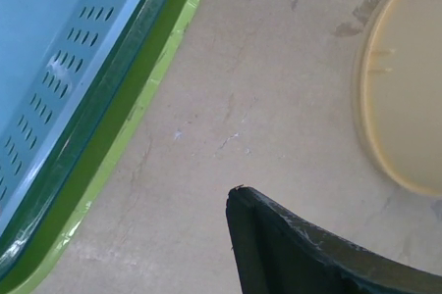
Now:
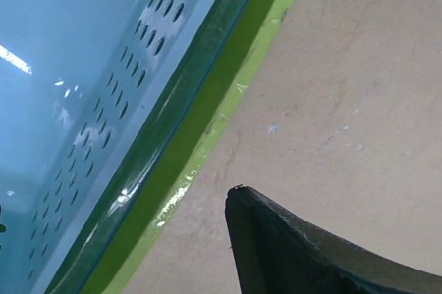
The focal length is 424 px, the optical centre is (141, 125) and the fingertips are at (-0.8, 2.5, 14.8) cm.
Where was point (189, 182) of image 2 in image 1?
[107, 179]
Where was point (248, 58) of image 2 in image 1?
[160, 59]
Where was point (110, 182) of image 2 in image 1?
[39, 174]
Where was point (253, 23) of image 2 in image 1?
[164, 32]
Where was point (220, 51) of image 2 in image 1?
[140, 48]
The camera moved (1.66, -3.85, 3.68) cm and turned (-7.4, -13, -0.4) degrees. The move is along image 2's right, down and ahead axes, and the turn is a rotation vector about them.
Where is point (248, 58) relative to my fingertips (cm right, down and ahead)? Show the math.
Match in image 1: (160, 59)
Lens distortion: small
Corrected for the turn = (160, 59) rotated by (7.4, 13, 0.4) degrees = (262, -2)
Disparity in y = -2 - 58 = -60 px
Pixels from centre = -2 - 125 = -127 px
Depth = (focal length × move down - pixels from centre × move ahead) / disparity = (424 × (-3.85) - (-127) × 3.68) / (-60) = (-1632.4 - (-467.36)) / (-60) = -1165.04 / (-60) = 19.4 cm
Right of the camera = (x - centre x) × depth / focal length = (248 - 141) × 19.4 / 424 = 4.9 cm
Down from the camera = (y - centre y) × depth / focal length = (58 - 125) × 19.4 / 424 = -3.1 cm
From the fingertips = (right, down, depth) - fingertips = (4.9, -3.1, 19.4) - (-0.8, 2.5, 14.8) = (5.7, -5.6, 4.6) cm
Would the fingertips close on that exact spot? no
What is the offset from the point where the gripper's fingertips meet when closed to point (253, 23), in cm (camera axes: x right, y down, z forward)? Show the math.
Match in image 1: (164, 32)
Lens distortion: small
Corrected for the turn = (164, 32) rotated by (7.4, 13, 0.4) degrees = (267, -32)
Disparity in y = -32 - 23 = -55 px
Pixels from centre = -32 - 125 = -157 px
Depth = (focal length × move down - pixels from centre × move ahead) / disparity = (424 × (-3.85) - (-157) × 3.68) / (-55) = (-1632.4 - (-577.76)) / (-55) = -1054.64 / (-55) = 19.2 cm
Right of the camera = (x - centre x) × depth / focal length = (253 - 141) × 19.2 / 424 = 5.1 cm
Down from the camera = (y - centre y) × depth / focal length = (23 - 125) × 19.2 / 424 = -4.6 cm
From the fingertips = (right, down, depth) - fingertips = (5.1, -4.6, 19.2) - (-0.8, 2.5, 14.8) = (5.9, -7.1, 4.4) cm
Would the fingertips close on that exact spot? no
